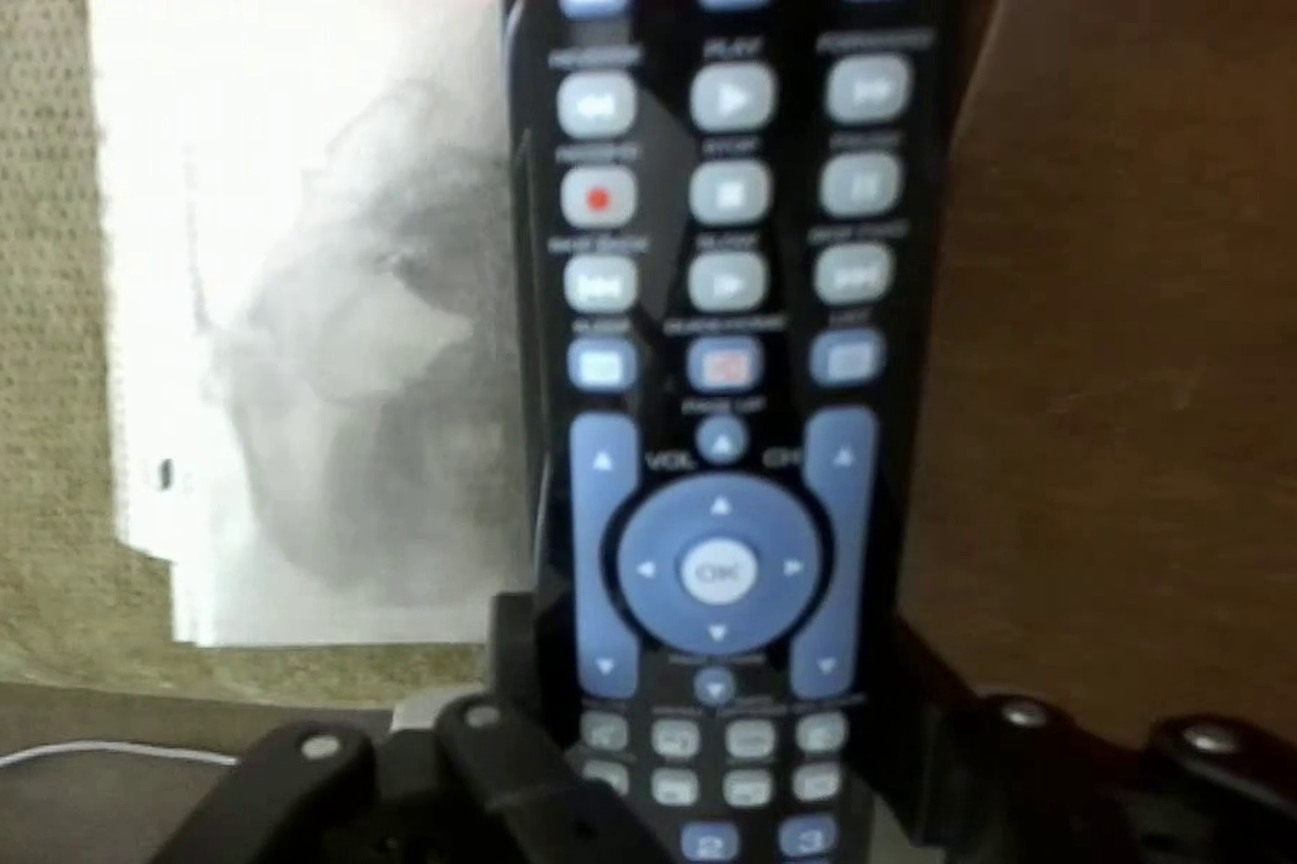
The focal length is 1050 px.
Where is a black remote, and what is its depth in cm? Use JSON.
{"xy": [728, 123], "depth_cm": 11.2}
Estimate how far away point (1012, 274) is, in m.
0.292
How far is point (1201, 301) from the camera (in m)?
0.284
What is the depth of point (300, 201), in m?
0.191
